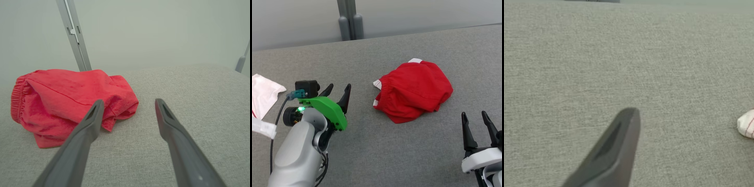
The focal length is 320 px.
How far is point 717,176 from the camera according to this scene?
211mm

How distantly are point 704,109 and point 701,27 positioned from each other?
0.128 m

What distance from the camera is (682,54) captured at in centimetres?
29.8

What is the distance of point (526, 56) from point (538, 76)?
24mm

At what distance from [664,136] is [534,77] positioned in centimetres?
10.7

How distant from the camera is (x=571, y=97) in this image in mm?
247

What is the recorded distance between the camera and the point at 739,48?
319 millimetres

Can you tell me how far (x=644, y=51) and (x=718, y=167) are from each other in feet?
0.423

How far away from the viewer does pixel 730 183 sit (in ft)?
0.685

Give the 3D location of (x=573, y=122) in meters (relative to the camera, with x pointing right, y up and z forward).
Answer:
(-0.037, -0.020, 0.231)

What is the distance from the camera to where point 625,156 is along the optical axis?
87 millimetres

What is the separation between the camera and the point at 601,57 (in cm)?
28.2

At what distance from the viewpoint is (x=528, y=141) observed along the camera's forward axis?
8.58 inches

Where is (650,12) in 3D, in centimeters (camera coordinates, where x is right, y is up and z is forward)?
(2.5, 9.1, 36.2)

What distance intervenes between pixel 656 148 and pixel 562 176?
6.3 cm

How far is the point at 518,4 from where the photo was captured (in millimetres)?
335

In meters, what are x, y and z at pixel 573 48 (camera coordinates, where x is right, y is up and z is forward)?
(-0.046, 0.038, 0.287)
